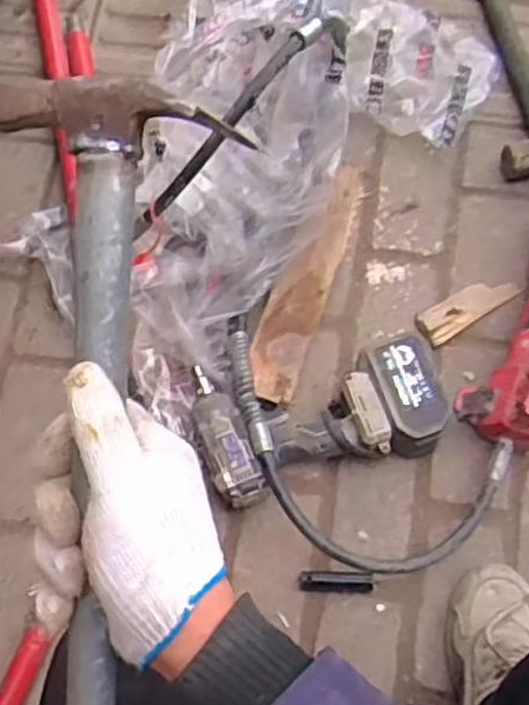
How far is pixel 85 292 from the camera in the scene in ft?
1.225

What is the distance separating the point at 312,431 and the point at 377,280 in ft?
0.741

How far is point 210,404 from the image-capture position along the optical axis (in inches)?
33.74

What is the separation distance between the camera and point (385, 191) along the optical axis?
101.9 centimetres

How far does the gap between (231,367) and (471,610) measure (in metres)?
0.358

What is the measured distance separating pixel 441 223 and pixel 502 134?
0.471ft

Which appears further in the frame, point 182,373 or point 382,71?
point 382,71

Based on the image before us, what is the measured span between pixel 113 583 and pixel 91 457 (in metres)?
0.058

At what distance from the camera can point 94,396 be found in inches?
14.10

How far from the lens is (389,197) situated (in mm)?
1048

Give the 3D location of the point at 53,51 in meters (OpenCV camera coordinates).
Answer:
(-0.278, -0.387, 1.091)

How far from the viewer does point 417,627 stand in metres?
0.820

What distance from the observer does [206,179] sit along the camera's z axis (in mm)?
949

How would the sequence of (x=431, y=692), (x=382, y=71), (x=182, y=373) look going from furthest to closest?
(x=382, y=71), (x=182, y=373), (x=431, y=692)

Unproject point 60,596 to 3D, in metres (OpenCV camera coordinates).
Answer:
(-0.100, 0.120, 0.372)

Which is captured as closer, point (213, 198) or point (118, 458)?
point (118, 458)

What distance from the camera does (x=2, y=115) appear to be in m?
0.374

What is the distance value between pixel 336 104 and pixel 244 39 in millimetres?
179

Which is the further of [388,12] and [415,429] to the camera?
[388,12]

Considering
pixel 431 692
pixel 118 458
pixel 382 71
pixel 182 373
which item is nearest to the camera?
pixel 118 458

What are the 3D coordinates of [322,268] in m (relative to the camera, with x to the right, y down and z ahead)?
(0.065, -0.091, 0.937)

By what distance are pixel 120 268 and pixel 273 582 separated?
535 mm

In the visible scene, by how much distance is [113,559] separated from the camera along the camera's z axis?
0.344 m
